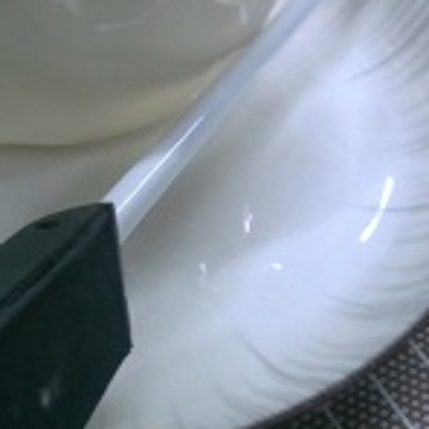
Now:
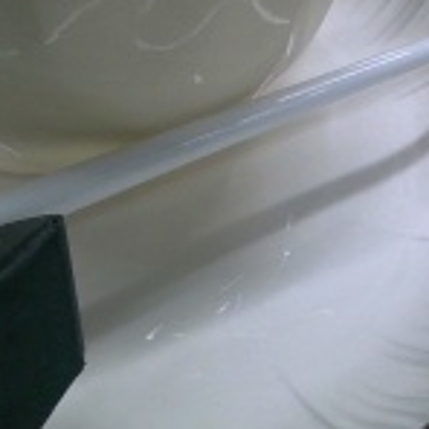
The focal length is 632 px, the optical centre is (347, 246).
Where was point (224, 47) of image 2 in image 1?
[179, 23]
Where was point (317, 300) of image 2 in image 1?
[271, 264]
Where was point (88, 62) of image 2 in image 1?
[51, 34]
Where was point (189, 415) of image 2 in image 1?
[150, 368]
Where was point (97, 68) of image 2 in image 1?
[59, 39]
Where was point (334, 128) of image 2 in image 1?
[290, 108]
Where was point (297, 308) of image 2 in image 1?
[252, 272]
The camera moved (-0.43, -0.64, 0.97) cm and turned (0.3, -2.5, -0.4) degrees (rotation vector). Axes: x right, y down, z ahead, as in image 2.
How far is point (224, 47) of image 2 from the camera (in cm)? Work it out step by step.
Same point in image 1: (179, 23)
Lens distortion: small
Corrected for the turn = (179, 23) rotated by (-0.3, 2.5, 0.4) degrees = (210, 28)
Parallax in y = 28 − 47 = -19 px
Pixels from centre = 28 − 246 = -218 px
Depth = (focal length × move down − pixels from centre × move ahead) ÷ parallax = (632 × (-0.64) − (-218) × 0.97) ÷ (-19) = (-404.48 − (-211.46)) ÷ (-19) = -193.02 ÷ (-19) = 10.2 cm
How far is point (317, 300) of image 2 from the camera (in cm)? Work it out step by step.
Same point in image 1: (271, 264)
Lens distortion: small
Corrected for the turn = (271, 264) rotated by (-0.3, 2.5, 0.4) degrees = (299, 267)
Parallax in y = 267 − 300 = -33 px
Pixels from centre = 267 − 246 = 21 px
Depth = (focal length × move down − pixels from centre × move ahead) ÷ parallax = (632 × (-0.64) − 21 × 0.97) ÷ (-33) = (-404.48 − 20.37) ÷ (-33) = -424.85 ÷ (-33) = 12.9 cm
